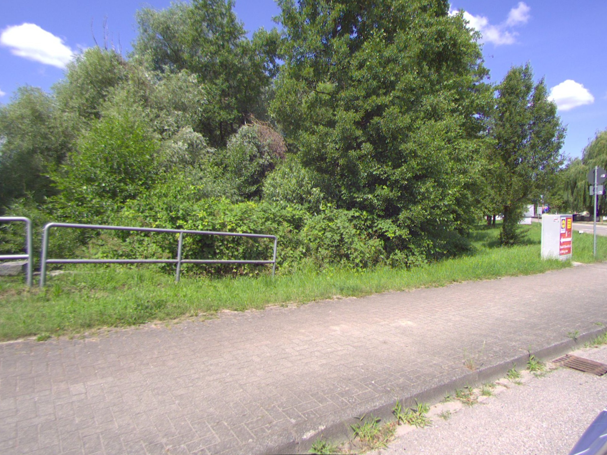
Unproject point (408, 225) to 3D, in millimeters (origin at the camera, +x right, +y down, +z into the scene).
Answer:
(3214, -60, 11434)

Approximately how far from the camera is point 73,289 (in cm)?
560

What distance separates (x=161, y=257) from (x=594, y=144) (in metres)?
75.9

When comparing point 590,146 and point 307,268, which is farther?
point 590,146

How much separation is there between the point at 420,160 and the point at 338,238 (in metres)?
3.56

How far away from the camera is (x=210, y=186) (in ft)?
56.2

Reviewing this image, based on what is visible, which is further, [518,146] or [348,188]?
[518,146]

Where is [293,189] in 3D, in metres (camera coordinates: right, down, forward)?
(-0.32, -1.13, 11.60)

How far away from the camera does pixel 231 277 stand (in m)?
7.14

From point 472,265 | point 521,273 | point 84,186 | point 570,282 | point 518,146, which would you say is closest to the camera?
point 570,282

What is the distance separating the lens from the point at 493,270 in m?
8.64

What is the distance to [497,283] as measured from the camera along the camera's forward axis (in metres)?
7.65

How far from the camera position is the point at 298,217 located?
1099 cm

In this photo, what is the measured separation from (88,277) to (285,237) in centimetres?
464

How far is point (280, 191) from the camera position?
1192 centimetres

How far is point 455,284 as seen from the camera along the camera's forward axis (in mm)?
7341

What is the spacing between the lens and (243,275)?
7.69 metres

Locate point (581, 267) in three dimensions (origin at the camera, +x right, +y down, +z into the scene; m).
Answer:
(7.63, 1.05, 10.17)

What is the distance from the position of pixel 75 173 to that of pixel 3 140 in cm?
2007

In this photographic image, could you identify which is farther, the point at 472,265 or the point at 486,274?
the point at 472,265

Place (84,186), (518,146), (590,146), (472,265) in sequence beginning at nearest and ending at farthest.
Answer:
(472,265) < (84,186) < (518,146) < (590,146)

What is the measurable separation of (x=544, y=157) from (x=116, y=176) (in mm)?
20736

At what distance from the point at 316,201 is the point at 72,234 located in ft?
28.0
